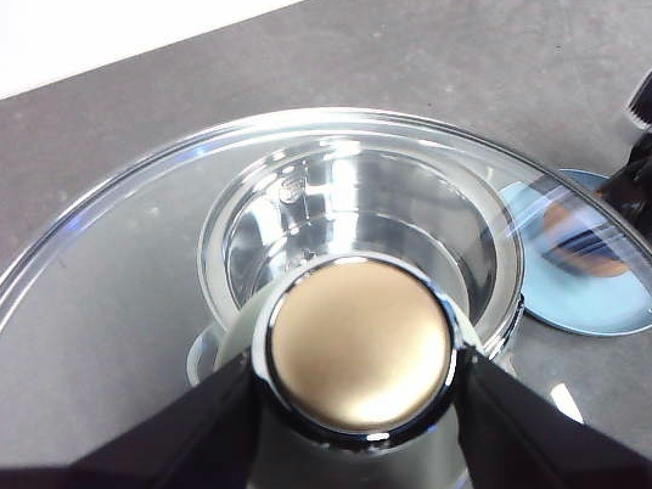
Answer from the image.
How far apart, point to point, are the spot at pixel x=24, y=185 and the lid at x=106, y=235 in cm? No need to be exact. It comes to 13 centimetres.
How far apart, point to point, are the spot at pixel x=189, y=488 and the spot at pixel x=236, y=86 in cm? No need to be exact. It comes to 69 centimetres.
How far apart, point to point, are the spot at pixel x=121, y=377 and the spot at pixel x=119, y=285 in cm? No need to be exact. It comes to 10 centimetres.
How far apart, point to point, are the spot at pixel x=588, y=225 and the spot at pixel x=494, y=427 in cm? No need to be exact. It comes to 13 centimetres.
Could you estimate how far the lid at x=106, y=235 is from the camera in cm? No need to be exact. I'd say 60 centimetres.
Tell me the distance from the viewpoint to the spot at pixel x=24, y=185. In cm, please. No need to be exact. Roughly 64 centimetres.
